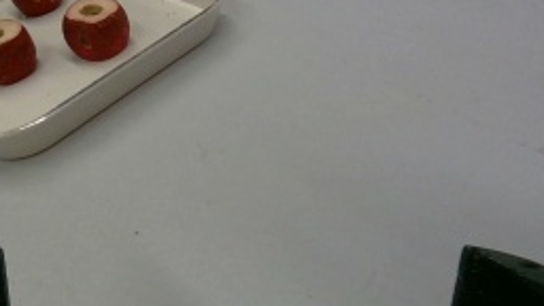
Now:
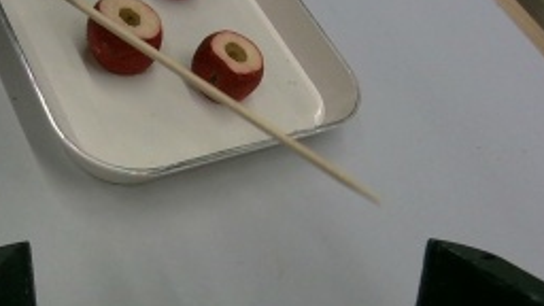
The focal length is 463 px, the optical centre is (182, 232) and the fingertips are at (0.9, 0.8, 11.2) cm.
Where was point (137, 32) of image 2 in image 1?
[2, 40]
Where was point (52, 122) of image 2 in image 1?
out of view
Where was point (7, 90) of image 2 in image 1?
out of view
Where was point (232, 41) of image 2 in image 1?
[85, 4]
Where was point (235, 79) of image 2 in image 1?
[97, 28]
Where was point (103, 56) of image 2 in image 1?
out of view
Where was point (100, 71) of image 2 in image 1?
out of view
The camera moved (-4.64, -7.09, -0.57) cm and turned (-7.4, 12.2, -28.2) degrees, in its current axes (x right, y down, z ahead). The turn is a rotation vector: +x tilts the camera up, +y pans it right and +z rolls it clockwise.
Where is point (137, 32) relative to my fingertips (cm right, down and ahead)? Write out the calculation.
Match in image 1: (2, 40)
Lens distortion: small
With the camera's turn undone = (2, 40) rotated by (7.4, -12.2, 28.2) degrees = (15, -157)
Parallax in y = -157 − 32 = -189 px
Pixels from centre = -157 − 232 = -389 px
Depth = (focal length × move down − pixels from centre × move ahead) / parallax = (463 × (-7.09) − (-389) × (-0.57)) / (-189) = (-3282.67 − 221.73) / (-189) = -3504.4 / (-189) = 18.5 cm
Right of the camera = (x − centre x) × depth / focal length = (137 − 182) × 18.5 / 463 = -1.8 cm
Down from the camera = (y − centre y) × depth / focal length = (32 − 232) × 18.5 / 463 = -8.0 cm
From the fingertips = (right, down, depth) − fingertips = (-1.8, -8.0, 18.5) − (0.9, 0.8, 11.2) = (-2.7, -8.8, 7.3) cm
Between the fingers? no
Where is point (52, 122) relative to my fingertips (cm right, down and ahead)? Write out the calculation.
Match in image 1: out of view, so can't triangulate
Depth ≈ 15.5 cm
Right of the camera = (x − centre x) × depth / focal length = (52 − 182) × 15.5 / 463 = -4.4 cm
Down from the camera = (y − centre y) × depth / focal length = (122 − 232) × 15.5 / 463 = -3.7 cm
From the fingertips = (right, down, depth) − fingertips = (-4.4, -3.7, 15.5) − (0.9, 0.8, 11.2) = (-5.3, -4.5, 4.3) cm
Between the fingers? no
